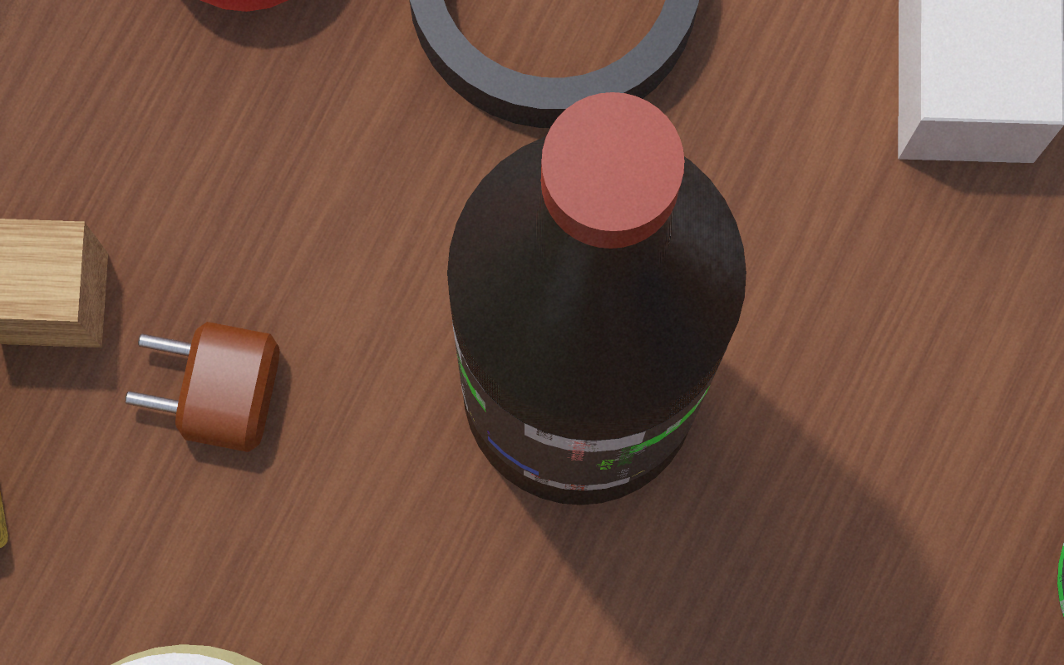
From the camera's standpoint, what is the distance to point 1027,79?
801 millimetres

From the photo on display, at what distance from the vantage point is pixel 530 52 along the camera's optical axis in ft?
2.804

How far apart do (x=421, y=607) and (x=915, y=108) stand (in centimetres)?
22.4

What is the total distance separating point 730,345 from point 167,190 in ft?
0.630

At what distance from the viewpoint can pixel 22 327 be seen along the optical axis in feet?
2.636

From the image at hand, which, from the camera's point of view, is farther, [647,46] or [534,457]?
[647,46]

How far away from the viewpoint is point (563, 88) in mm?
828

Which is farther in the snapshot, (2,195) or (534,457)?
(2,195)

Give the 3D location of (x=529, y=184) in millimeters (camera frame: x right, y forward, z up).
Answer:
(-1, 618, 36)

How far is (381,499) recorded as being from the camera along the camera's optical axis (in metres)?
0.828

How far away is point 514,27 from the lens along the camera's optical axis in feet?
2.809

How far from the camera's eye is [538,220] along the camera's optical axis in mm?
587

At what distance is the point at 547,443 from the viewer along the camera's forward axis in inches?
27.53

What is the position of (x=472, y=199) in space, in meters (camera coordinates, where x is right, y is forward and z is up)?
(-0.015, 0.651, 0.034)

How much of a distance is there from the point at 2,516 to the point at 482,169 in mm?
192

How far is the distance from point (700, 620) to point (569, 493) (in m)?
0.064

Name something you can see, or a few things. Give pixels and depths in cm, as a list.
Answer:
- plug (219, 385): 80.8 cm

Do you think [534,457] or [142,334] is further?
[142,334]
